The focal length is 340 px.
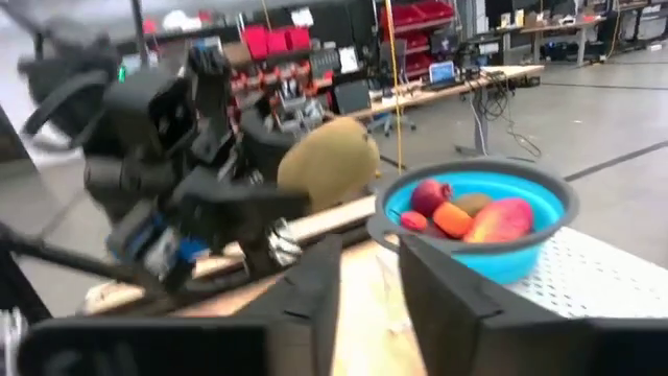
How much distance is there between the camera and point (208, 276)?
65.1cm

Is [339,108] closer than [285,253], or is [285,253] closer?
[285,253]

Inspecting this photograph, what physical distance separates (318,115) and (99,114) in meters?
1.997

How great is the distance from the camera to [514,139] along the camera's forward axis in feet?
11.038

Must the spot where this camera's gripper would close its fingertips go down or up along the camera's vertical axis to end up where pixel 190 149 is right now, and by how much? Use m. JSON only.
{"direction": "up", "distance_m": 0.047}

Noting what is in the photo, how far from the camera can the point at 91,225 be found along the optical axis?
9.891 feet

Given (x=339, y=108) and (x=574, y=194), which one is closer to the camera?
(x=574, y=194)

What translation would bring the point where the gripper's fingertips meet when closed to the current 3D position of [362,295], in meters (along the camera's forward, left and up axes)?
(0.448, -0.035, -0.156)

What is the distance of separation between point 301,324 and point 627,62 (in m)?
7.305

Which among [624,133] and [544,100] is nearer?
[624,133]

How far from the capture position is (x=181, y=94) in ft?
0.767

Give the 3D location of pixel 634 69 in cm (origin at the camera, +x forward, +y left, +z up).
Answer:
(506.2, -454.2, 182.3)

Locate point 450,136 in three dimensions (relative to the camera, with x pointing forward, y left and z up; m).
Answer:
(3.663, -1.254, 0.579)

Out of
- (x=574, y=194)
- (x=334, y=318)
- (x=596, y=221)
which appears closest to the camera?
(x=334, y=318)

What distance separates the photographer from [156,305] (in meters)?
0.598

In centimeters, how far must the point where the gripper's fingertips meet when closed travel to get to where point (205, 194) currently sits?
13.1

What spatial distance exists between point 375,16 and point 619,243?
157.06 inches

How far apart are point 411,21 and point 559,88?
2.403 meters

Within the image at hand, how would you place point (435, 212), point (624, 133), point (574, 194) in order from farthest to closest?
point (624, 133)
point (435, 212)
point (574, 194)

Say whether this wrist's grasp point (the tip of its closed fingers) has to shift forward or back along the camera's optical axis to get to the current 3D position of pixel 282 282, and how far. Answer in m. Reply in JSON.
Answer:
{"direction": "back", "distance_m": 0.038}

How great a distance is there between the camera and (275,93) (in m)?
2.098

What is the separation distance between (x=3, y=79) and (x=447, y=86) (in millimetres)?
4970

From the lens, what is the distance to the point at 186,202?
20.3cm

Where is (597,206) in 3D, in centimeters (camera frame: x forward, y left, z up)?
(213.8, -168.4, -10.8)

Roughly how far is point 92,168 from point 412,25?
4.976 m

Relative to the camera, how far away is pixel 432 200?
0.392 metres

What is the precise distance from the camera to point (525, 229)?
332 millimetres
